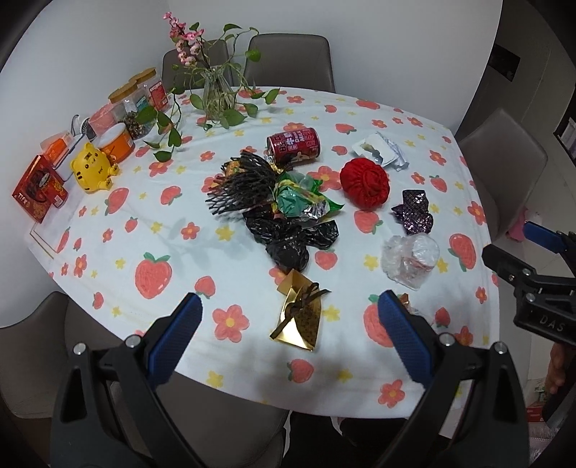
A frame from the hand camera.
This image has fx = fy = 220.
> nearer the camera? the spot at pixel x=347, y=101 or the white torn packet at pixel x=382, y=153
white torn packet at pixel x=382, y=153
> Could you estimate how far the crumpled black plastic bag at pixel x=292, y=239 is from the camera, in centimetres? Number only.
29.0
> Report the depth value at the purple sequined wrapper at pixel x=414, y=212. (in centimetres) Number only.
34.0
